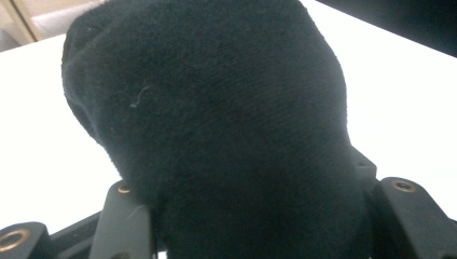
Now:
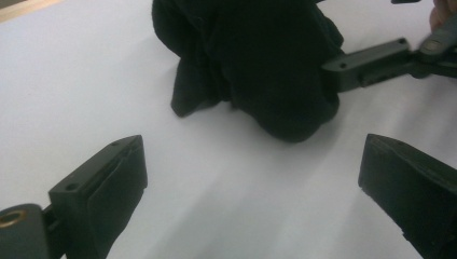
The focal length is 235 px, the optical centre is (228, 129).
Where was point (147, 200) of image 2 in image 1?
out of view
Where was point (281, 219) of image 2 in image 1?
out of view
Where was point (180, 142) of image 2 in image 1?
out of view
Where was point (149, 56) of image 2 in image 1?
hidden
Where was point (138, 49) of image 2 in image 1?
hidden
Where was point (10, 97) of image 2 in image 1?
out of view
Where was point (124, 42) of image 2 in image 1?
hidden
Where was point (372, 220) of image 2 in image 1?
out of view
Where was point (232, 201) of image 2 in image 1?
out of view
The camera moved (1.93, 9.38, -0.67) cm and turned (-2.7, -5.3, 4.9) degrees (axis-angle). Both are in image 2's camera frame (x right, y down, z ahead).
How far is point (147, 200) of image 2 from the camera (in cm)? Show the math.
Match in image 1: out of view, so can't triangulate
Depth by eye ≈ 13.7 cm
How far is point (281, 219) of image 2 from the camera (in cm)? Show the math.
Match in image 1: out of view, so can't triangulate
Depth by eye ≈ 12.8 cm
